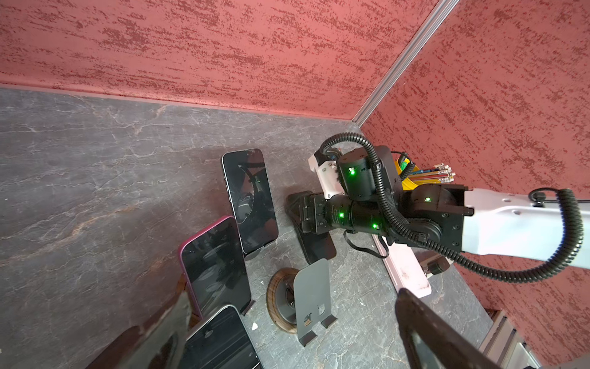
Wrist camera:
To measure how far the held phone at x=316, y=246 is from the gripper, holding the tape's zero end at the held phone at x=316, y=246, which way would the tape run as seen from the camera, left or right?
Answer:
left
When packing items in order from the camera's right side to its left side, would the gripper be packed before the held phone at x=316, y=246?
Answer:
no
